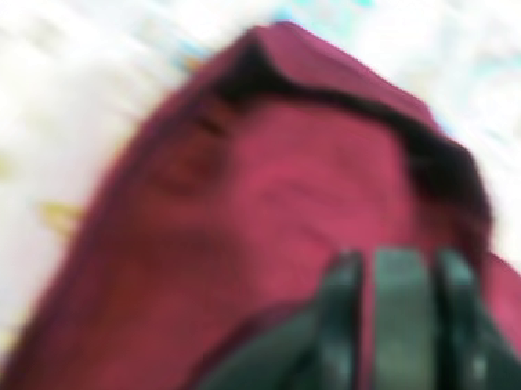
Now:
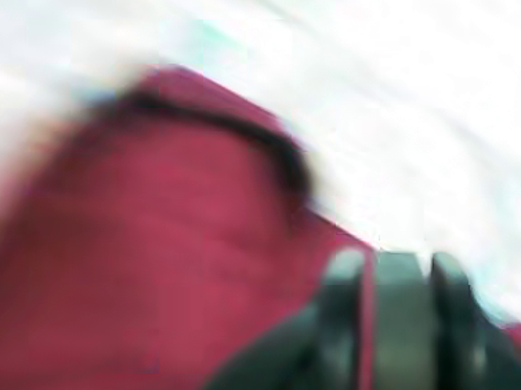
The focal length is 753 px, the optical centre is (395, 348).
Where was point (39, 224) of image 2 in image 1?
[123, 221]
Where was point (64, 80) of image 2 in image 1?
[162, 37]
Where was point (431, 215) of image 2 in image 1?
out of view
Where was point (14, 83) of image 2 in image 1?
[102, 37]
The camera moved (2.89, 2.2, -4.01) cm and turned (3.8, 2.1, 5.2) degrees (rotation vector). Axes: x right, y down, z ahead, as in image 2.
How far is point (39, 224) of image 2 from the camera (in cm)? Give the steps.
Same point in image 1: (123, 221)
Lens distortion: small
Corrected for the turn = (123, 221) rotated by (-3.8, -2.1, -5.2) degrees = (85, 297)
Disparity in y = 297 − 224 = 73 px
Pixels from centre = 297 − 348 = -51 px
Depth = (focal length × move down − pixels from centre × move ahead) / disparity = (753 × 2.2 − (-51) × (-4.01)) / 73 = (1656.6 − 204.51) / 73 = 1452.09 / 73 = 19.9 cm
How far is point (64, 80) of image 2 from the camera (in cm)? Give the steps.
Same point in image 1: (162, 37)
Lens distortion: small
Corrected for the turn = (162, 37) rotated by (-3.8, -2.1, -5.2) degrees = (113, 114)
Disparity in x = 113 − 64 = 49 px
Pixels from centre = 113 − 395 = -282 px
Depth = (focal length × move right − pixels from centre × move ahead) / disparity = (753 × 2.89 − (-282) × (-4.01)) / 49 = (2176.17 − 1130.82) / 49 = 1045.35 / 49 = 21.3 cm
